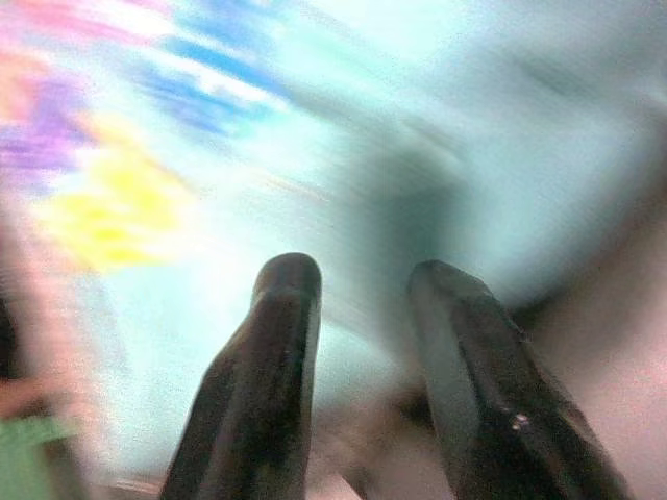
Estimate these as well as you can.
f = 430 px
For the log: distance between the spot at pixel (288, 351) and the spot at pixel (281, 126), in cm? Round it. 14 cm
Which has the larger depth value, the spot at pixel (288, 351) or the spot at pixel (285, 116)? The spot at pixel (285, 116) is further.
depth from camera for the spot at pixel (246, 365)
Give it in cm. Round it. It's about 6 cm away.
I want to know how far the spot at pixel (267, 293) is from the spot at pixel (297, 140). Give it in cm. Round it. Just about 11 cm.
Which is the more distant of the spot at pixel (281, 126) and the spot at pixel (203, 422)? The spot at pixel (281, 126) is farther.
Is the spot at pixel (267, 293) less than 20 cm from the camera? yep
camera to the spot at pixel (297, 140) distance pls
Give it in cm. Round it. The spot at pixel (297, 140) sits about 18 cm away.
